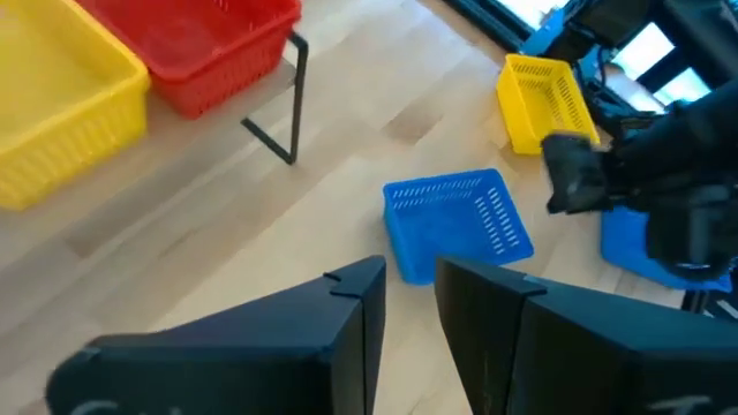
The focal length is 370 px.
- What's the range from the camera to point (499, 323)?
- 6.9 centimeters
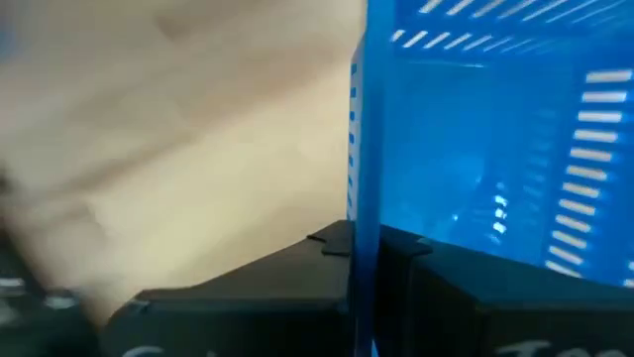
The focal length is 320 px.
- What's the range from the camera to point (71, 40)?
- 26.8 centimeters
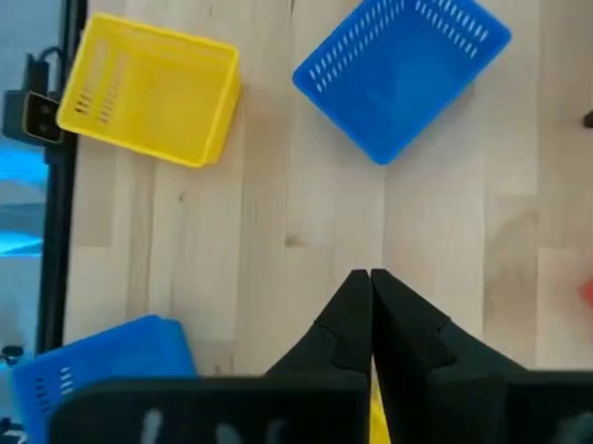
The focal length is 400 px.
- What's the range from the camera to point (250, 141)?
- 40.7 centimeters
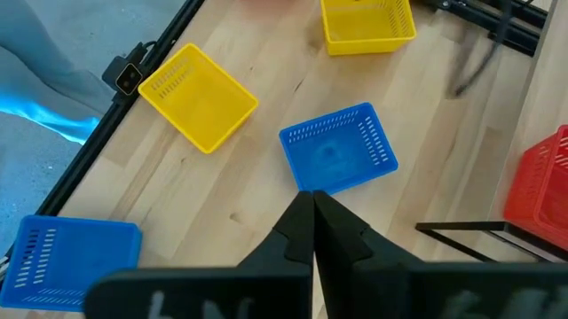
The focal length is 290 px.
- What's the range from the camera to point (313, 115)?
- 49.8 centimeters
